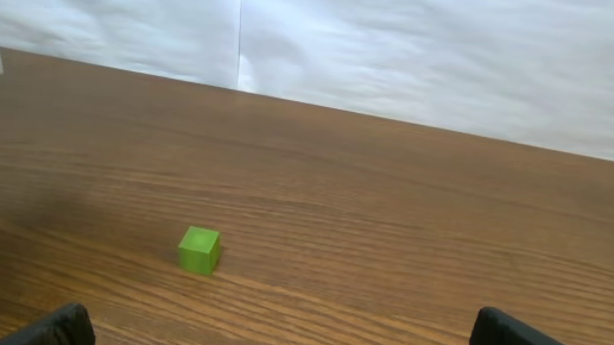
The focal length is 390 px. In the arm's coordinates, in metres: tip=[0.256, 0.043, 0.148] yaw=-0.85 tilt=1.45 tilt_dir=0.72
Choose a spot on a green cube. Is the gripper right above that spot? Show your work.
Green cube: at (201, 243)
Where the gripper would land: below the image
Error right in the image ≈ -0.057 m
Error up in the image ≈ 0.179 m
Image right, in the arm's axes = (cos(yaw), sin(yaw)) = (cos(-0.85), sin(-0.85)) = (0.660, -0.751)
Image up, in the arm's axes = (-sin(yaw), cos(yaw)) = (0.751, 0.660)
Move = error right · image right + error up · image up = -0.057 · (0.660, -0.751) + 0.179 · (0.751, 0.660) = (0.097, 0.161) m
New position = tip + move = (0.256, 0.043) + (0.097, 0.161) = (0.353, 0.204) m
Distance to move = √(0.097² + 0.161²) = 0.188 m
Lined up (within 0.02 m)? 0.188 ≥ 0.02, so no
